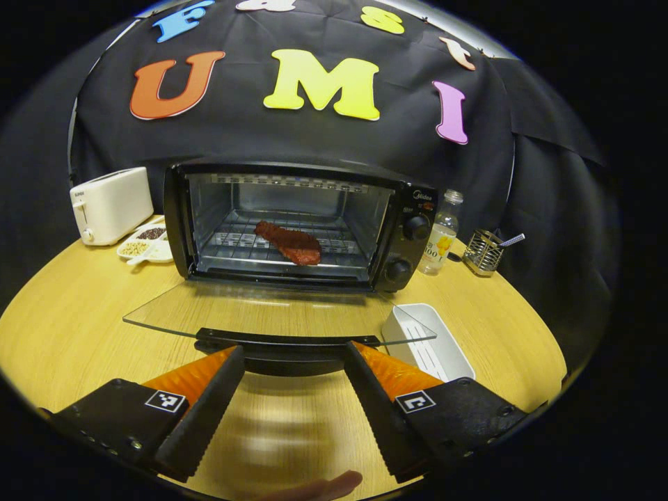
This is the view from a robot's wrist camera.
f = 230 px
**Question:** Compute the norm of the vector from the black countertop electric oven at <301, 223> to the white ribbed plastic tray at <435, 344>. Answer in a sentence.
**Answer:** The vector from the black countertop electric oven at <301, 223> to the white ribbed plastic tray at <435, 344> has a length of 0.346 m.

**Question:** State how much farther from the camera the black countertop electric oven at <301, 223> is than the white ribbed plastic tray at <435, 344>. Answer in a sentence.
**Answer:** Relative to the camera, the black countertop electric oven at <301, 223> is deeper than the white ribbed plastic tray at <435, 344> by 0.207 m.

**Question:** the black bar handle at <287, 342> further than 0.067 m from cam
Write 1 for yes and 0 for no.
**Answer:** 1

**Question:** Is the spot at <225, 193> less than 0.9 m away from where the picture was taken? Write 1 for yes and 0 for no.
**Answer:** 1

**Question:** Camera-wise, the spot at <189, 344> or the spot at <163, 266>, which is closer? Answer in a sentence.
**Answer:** Comparing the spot at <189, 344> with the spot at <163, 266>, the nearer to the camera is the spot at <189, 344>.

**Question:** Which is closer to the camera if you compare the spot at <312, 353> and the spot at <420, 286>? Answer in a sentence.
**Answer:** Of the spot at <312, 353> and the spot at <420, 286>, the camera is closer to the spot at <312, 353>.

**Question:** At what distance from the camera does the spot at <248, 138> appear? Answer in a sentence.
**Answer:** From the lens, the spot at <248, 138> is about 0.479 m away.

